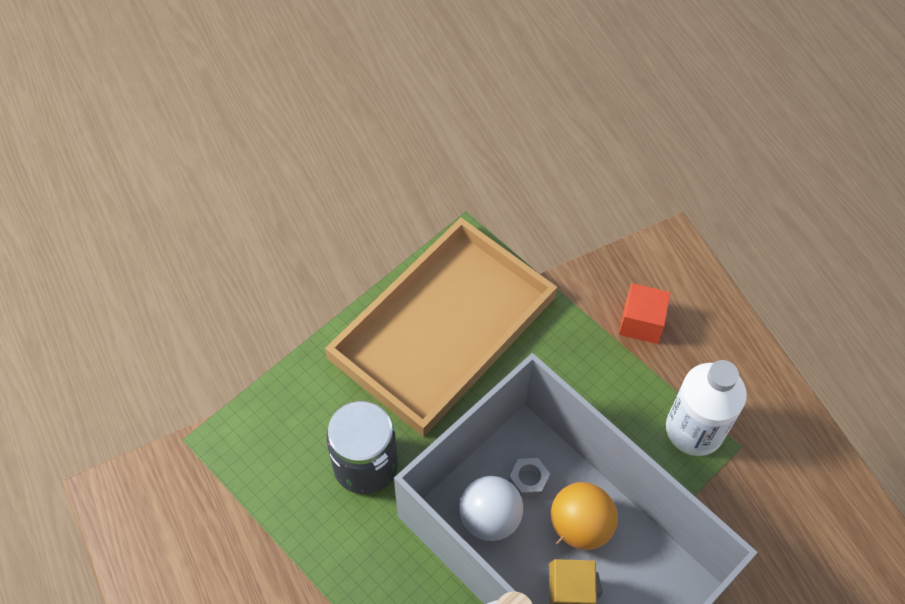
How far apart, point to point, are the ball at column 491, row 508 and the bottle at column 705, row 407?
0.25 m
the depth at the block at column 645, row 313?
1.27 m
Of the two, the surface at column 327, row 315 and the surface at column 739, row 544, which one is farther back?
the surface at column 327, row 315
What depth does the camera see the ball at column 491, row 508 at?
1.11 m
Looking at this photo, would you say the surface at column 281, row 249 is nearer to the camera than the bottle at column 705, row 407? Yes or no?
no
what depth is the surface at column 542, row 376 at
1.17 m
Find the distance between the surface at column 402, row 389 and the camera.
1.27 m
